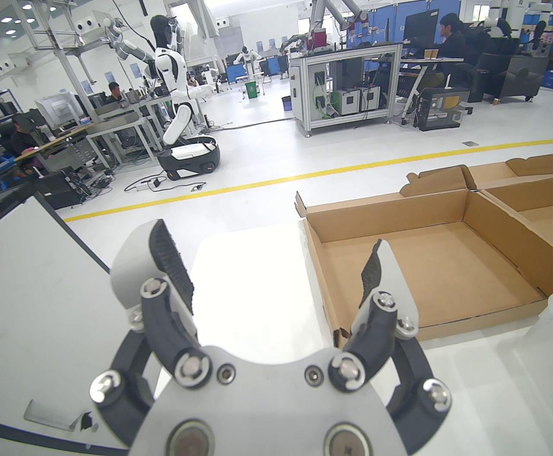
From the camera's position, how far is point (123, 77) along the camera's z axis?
410.9 cm

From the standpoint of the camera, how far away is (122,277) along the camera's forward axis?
0.08 m

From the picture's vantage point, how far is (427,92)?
7.497 ft

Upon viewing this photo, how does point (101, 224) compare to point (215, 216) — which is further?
point (101, 224)

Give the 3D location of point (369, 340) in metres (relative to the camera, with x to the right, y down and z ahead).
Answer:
(0.033, 0.037, 0.068)

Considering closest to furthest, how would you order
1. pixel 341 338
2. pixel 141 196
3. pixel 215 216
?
1. pixel 341 338
2. pixel 215 216
3. pixel 141 196

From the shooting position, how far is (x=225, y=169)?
2.50 m

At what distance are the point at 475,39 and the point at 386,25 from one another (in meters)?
1.10

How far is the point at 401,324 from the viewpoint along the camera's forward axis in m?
0.08

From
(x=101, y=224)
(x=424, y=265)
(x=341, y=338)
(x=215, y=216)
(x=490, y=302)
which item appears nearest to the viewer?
(x=341, y=338)

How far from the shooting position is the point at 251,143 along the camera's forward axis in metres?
2.99

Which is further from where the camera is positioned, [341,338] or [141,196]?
[141,196]

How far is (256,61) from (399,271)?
7187 millimetres

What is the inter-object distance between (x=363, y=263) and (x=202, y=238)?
1.41m

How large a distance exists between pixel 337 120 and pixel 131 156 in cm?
340.5

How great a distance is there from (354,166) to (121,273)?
7.424ft

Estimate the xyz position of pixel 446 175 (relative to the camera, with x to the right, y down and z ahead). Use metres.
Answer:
(0.377, -0.119, 0.422)

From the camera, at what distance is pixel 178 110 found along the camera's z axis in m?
2.16

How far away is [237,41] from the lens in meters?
5.24

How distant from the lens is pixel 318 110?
9.024 feet

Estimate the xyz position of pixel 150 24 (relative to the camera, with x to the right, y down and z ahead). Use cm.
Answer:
(-109.9, -191.6, 174.9)

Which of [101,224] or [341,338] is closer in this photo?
[341,338]

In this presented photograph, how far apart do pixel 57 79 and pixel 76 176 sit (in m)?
2.32
